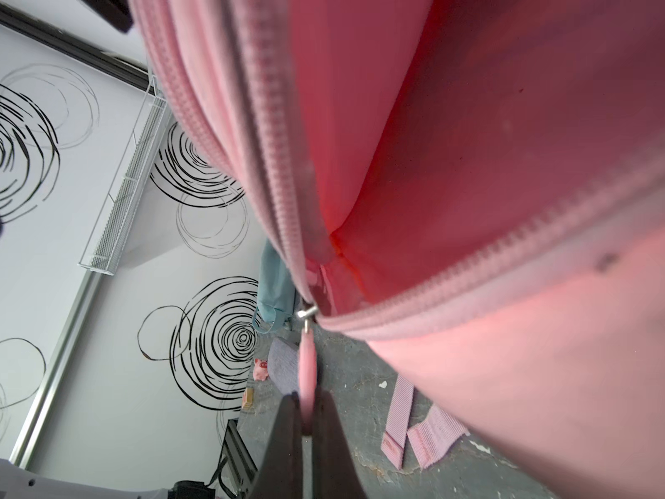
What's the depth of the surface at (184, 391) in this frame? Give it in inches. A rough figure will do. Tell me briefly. 25 in or so.
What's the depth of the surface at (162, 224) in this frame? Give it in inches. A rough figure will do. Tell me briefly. 27 in or so.
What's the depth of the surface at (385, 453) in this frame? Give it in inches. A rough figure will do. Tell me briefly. 10 in or so.
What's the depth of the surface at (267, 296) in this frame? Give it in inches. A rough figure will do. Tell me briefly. 19 in or so.
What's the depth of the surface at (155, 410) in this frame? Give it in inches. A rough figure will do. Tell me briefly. 24 in or so.
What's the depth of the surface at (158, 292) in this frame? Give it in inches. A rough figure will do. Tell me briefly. 25 in or so.
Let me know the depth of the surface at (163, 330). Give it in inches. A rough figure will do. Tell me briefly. Approximately 25 in.
